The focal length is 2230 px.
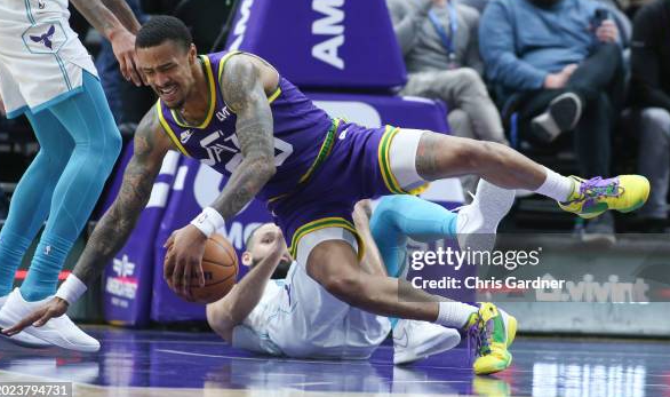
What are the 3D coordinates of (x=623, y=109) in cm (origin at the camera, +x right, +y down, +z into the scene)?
(198, -61, 1530)

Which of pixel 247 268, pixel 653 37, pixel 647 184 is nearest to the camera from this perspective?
pixel 647 184

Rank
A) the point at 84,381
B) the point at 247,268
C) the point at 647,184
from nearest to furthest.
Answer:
the point at 84,381
the point at 647,184
the point at 247,268

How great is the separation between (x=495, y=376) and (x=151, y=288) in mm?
3832

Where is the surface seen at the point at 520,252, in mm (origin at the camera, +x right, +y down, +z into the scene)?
(1151, 333, 13785)

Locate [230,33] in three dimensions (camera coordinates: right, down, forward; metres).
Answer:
(-0.62, -0.97, 13.16)

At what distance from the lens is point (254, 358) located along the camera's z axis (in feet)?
34.0

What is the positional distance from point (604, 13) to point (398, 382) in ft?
21.4

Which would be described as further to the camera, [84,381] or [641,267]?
[641,267]

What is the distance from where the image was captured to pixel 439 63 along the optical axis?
15.1 metres

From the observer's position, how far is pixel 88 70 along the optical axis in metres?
10.3

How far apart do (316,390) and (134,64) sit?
2115 mm

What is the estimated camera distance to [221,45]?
14289 millimetres

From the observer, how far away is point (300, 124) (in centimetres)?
991

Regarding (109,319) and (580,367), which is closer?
(580,367)

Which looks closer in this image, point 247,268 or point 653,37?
point 247,268

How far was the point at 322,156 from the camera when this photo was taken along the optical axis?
994 cm

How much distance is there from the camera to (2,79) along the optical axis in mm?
10627

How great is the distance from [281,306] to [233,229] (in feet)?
6.90

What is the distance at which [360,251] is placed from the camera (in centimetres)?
999

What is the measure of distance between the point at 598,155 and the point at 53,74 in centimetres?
505

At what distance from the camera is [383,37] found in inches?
509

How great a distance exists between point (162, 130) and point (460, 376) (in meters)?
1.71
